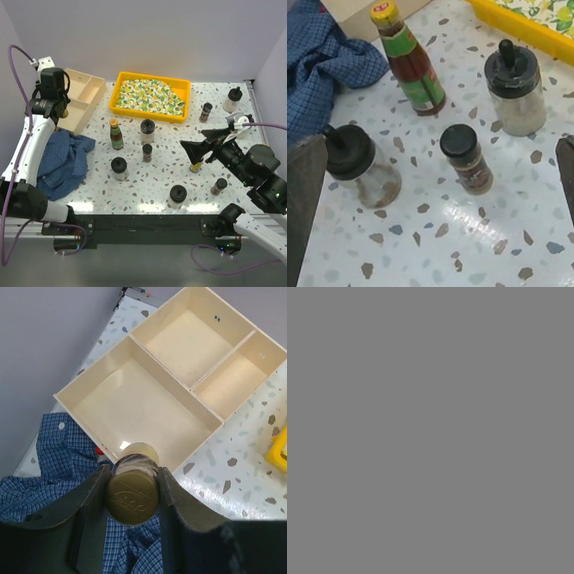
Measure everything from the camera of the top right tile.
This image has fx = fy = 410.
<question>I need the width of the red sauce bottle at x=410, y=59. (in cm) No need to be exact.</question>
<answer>5 cm</answer>
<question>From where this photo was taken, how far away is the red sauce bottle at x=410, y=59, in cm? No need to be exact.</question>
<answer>50 cm</answer>
